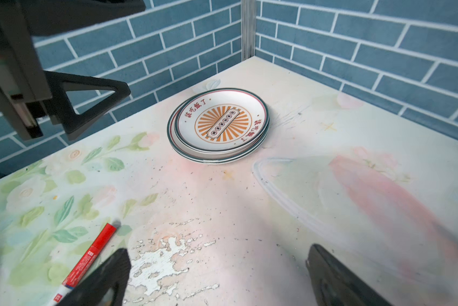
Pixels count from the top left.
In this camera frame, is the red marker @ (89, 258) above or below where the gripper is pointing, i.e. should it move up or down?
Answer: down
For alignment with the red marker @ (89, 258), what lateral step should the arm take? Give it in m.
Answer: left: 0.17 metres
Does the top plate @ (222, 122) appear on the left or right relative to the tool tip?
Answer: right
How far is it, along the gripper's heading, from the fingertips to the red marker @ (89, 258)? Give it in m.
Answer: 0.10 metres
